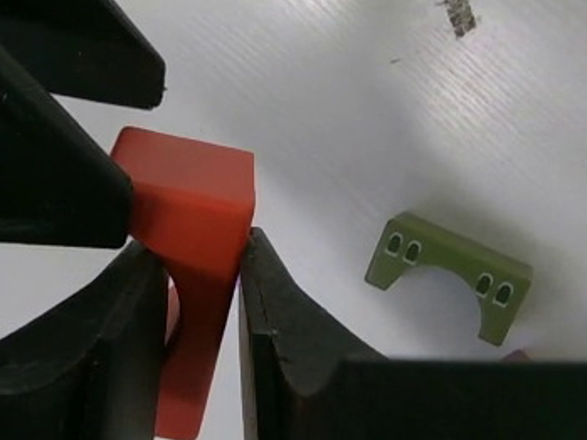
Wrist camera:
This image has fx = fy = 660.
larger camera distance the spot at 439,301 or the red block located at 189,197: the spot at 439,301
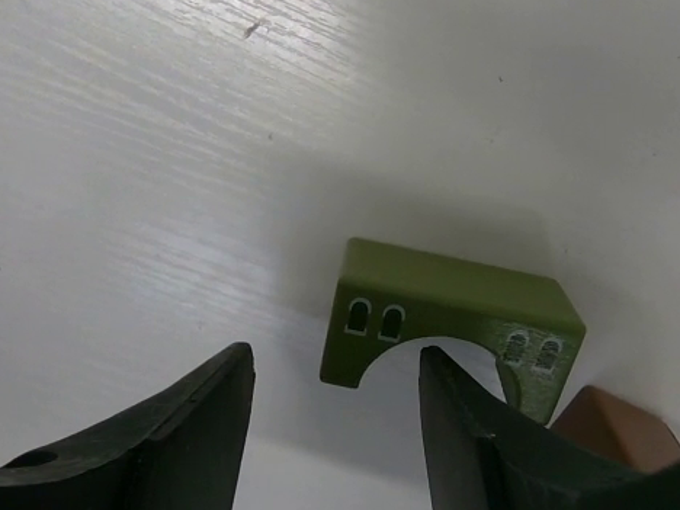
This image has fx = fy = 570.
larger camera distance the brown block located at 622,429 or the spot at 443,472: the brown block located at 622,429
